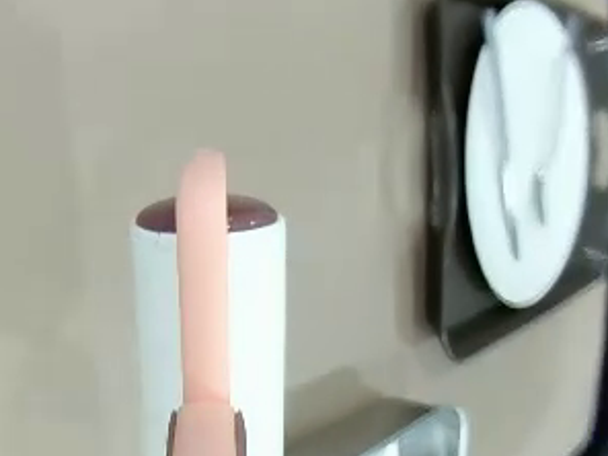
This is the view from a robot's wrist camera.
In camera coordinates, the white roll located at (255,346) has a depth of 20cm.
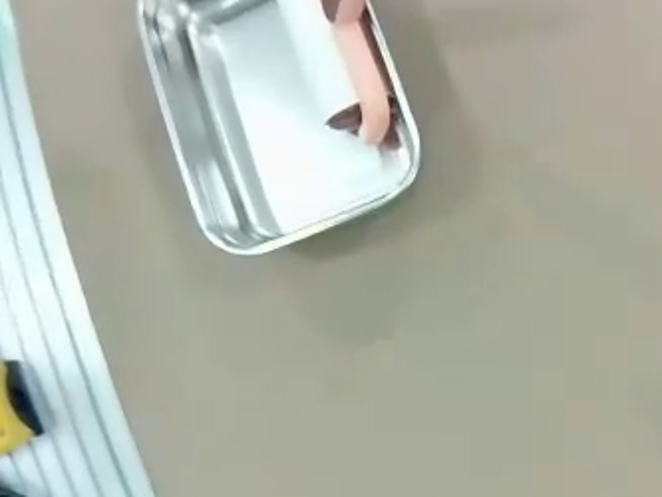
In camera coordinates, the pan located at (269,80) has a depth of 45cm.
